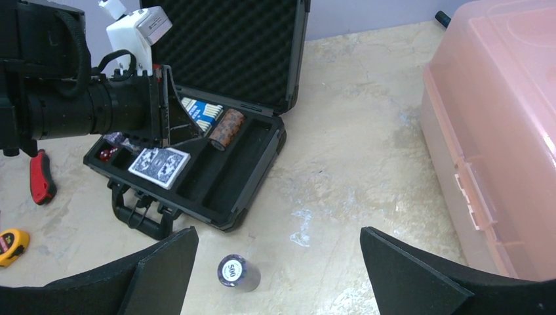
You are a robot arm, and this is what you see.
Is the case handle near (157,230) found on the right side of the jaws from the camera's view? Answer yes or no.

no

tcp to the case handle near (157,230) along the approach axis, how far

18.4 centimetres

